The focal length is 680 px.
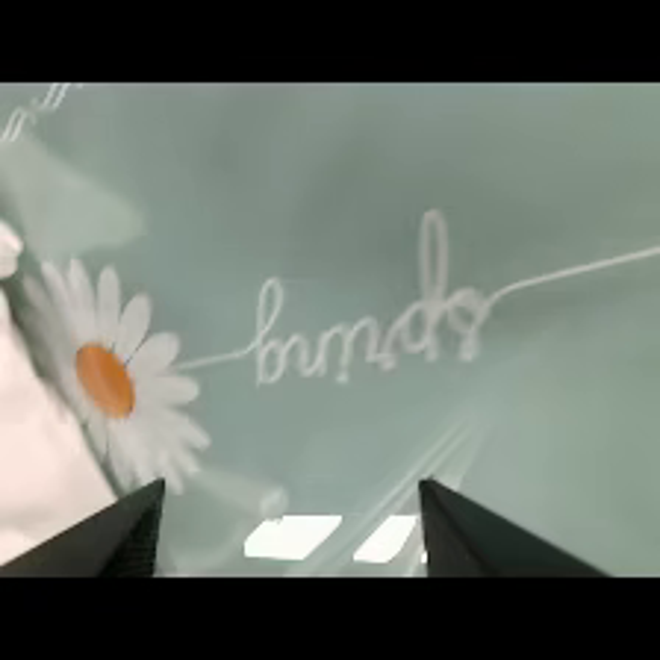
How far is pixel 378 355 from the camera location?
226 mm

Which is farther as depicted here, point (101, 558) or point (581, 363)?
point (581, 363)

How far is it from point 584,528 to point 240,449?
13.7 centimetres

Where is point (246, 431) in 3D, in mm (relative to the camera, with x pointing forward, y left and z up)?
(280, 17, -26)

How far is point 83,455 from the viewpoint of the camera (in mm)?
349

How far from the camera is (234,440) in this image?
286mm

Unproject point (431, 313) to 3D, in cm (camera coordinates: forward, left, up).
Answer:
(20.8, -4.5, 1.7)

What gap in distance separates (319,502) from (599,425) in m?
0.115

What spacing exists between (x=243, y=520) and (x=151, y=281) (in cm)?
11.3

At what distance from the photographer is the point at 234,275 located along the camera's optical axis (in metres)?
0.250

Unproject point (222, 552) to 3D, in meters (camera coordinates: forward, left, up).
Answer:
(0.322, 0.030, -0.088)

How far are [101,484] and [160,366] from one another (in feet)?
0.310

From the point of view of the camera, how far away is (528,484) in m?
0.211

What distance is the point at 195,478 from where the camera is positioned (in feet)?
1.023

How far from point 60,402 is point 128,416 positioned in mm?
47

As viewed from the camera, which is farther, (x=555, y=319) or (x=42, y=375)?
(x=42, y=375)

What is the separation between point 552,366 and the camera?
19.2 centimetres

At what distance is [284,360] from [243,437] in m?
0.047

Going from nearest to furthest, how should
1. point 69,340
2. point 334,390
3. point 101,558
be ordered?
point 101,558 → point 334,390 → point 69,340

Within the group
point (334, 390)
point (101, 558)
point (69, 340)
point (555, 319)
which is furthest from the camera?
point (69, 340)

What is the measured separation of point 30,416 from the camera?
1.146 ft

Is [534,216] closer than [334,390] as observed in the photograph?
Yes

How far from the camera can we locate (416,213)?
199 mm
